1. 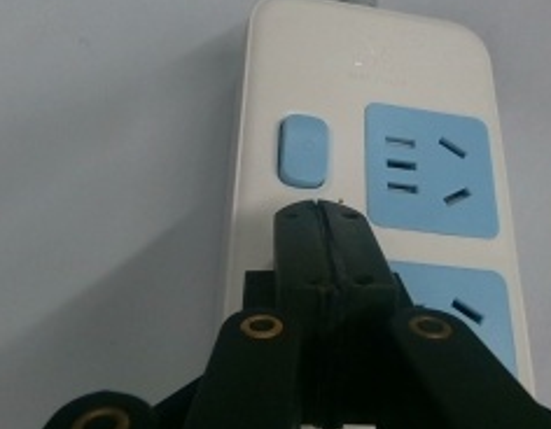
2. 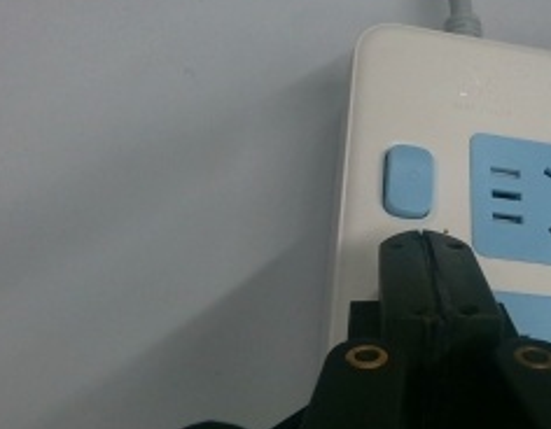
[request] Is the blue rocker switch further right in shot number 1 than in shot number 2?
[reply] No.
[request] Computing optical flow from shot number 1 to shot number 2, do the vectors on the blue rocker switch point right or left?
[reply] Right.
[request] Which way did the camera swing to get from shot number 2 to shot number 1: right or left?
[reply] Right.
